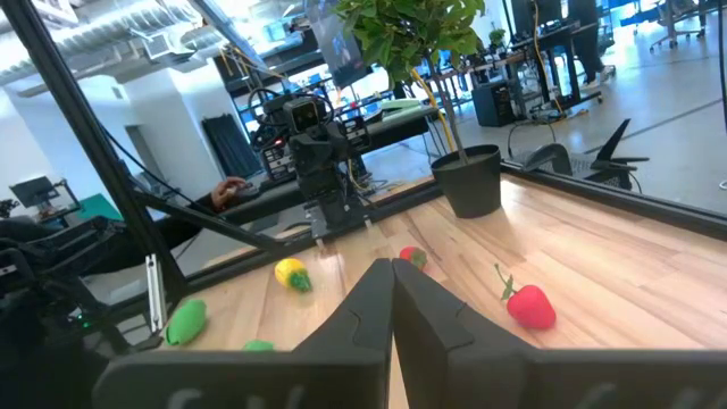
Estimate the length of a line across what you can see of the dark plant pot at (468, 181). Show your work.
Real size ≈ 9.4 cm
Edge pixels: (441, 190), (499, 175)
Size in the image = √((499 − 441)² + (190 − 175)²) = 60 px
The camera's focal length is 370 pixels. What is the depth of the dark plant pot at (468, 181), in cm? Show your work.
Depth = focal length × real size / size in the image = 370 × 9.4 / 60 = 58.0 cm
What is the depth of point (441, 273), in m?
0.50
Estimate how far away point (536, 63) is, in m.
4.68
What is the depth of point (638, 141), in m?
2.91
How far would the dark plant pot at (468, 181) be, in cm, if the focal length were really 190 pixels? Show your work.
Depth = focal length × real size / size in the image = 190 × 9.4 / 60 = 29.8 cm
